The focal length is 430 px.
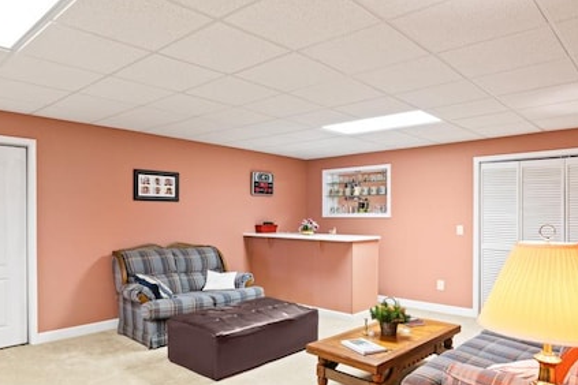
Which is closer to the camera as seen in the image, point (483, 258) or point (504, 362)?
point (504, 362)

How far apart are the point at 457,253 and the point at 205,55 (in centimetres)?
459

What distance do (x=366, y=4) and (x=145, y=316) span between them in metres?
3.36

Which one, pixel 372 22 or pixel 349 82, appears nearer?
pixel 372 22

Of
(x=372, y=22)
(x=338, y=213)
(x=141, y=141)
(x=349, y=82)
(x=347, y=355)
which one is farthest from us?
(x=338, y=213)

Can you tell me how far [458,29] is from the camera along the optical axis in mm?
2528

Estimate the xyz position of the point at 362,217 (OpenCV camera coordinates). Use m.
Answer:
(1.19, 0.43, 7.09)

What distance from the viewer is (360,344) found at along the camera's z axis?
10.1ft

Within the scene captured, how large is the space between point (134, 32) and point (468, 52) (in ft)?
6.73

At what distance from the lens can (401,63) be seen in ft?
10.0

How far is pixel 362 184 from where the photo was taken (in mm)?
7237

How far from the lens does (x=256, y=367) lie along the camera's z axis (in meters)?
3.61

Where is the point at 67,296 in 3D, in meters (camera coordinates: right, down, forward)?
(-2.44, 1.15, 4.54)

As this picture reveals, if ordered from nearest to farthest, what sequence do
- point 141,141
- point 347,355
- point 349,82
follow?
point 347,355 < point 349,82 < point 141,141

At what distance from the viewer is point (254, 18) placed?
234 cm

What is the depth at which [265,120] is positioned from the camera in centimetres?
473

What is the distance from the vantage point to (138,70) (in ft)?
10.2

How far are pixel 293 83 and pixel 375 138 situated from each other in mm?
2545

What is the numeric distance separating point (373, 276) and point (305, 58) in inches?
149

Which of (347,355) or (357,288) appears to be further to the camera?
(357,288)

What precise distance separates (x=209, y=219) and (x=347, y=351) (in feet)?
11.6

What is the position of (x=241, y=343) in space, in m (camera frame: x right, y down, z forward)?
(-0.40, 1.26, 3.50)

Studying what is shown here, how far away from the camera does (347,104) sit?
409cm
